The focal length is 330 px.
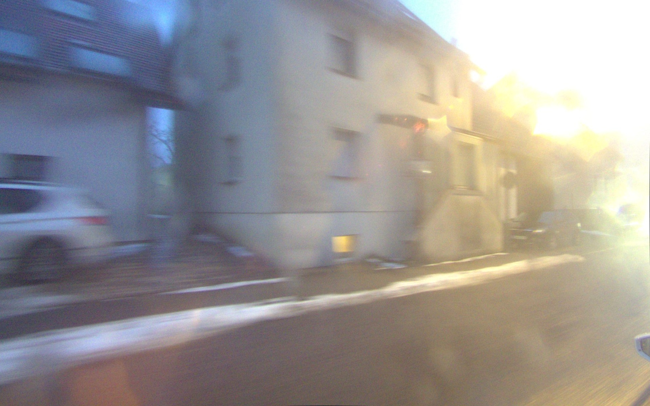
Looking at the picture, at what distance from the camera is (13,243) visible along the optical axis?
526 cm

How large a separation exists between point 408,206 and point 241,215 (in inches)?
201

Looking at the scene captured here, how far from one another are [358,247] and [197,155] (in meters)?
6.58

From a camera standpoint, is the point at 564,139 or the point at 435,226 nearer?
the point at 435,226

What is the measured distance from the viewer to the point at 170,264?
694 centimetres

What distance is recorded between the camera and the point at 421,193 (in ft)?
28.2

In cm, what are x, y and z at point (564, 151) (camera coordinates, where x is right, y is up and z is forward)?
(1527, 332, 2144)

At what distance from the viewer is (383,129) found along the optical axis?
9.90m

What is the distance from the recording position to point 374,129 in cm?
964

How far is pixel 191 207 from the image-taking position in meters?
12.3

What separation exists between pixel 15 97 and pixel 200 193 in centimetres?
520

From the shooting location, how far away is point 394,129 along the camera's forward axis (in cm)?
1012

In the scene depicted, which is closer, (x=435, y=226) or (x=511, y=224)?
(x=435, y=226)

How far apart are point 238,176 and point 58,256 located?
433cm

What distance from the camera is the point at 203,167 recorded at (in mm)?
11235

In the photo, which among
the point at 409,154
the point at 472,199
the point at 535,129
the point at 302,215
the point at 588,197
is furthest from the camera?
the point at 535,129

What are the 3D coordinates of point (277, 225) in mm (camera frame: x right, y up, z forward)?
(-1145, -451, 7617)

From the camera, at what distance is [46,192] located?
5667 mm

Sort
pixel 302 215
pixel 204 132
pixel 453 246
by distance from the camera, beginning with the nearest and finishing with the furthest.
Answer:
pixel 302 215
pixel 453 246
pixel 204 132

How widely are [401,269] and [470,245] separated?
331cm

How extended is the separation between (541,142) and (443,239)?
58.4 feet

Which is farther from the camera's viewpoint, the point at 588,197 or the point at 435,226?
the point at 588,197

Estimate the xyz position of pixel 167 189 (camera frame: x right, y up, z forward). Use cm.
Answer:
(-761, 71, 1583)
